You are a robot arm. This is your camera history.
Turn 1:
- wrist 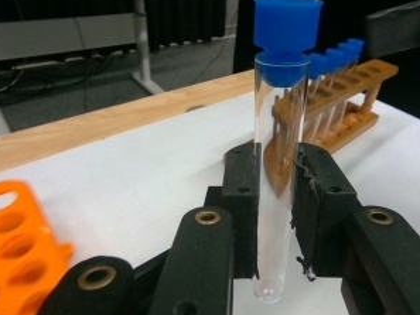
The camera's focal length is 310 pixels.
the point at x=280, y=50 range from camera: 6.0 cm.
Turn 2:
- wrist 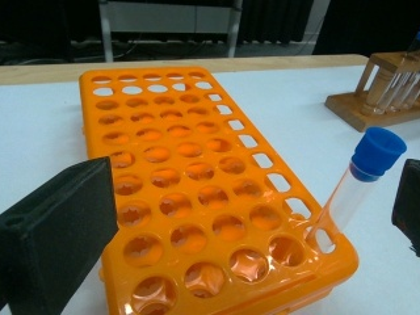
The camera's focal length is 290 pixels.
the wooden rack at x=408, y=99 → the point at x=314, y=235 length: 33.7 cm.
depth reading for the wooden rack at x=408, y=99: 37.3 cm.
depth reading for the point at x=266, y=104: 36.3 cm.
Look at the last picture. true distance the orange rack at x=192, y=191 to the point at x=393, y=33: 135.4 cm.
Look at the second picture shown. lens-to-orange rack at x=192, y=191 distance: 16.9 cm.
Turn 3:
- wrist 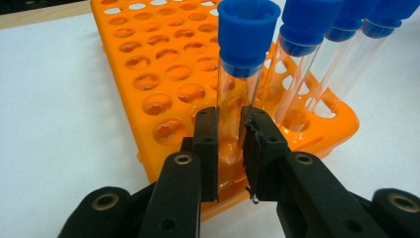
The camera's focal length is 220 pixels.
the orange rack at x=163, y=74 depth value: 14.7 cm.
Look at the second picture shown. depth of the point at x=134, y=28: 161.6 cm.
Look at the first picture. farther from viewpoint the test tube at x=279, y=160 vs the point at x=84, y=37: The point at x=84, y=37.
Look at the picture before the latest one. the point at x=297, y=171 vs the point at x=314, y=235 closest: The point at x=314, y=235.
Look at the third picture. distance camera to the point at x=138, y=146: 11.6 cm.
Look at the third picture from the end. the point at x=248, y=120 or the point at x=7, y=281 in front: The point at x=7, y=281.
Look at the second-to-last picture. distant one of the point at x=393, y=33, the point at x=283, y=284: The point at x=393, y=33.
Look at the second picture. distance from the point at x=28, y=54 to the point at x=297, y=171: 196.4 cm.
